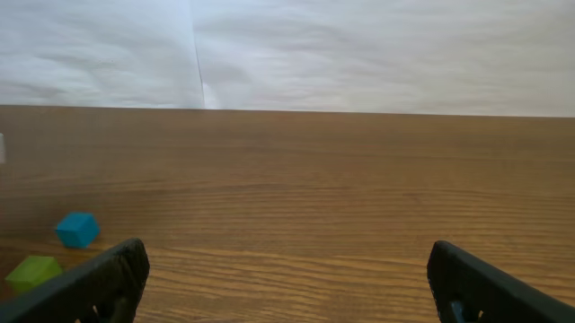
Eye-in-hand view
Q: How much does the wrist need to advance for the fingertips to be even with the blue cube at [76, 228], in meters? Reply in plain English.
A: Measured along the approach axis, the fingertips are short of the blue cube at [76, 228] by 0.165 meters.
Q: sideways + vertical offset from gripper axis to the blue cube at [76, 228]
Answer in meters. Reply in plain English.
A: The sideways and vertical offset from the gripper's axis to the blue cube at [76, 228] is 0.227 meters left and 0.134 meters down.
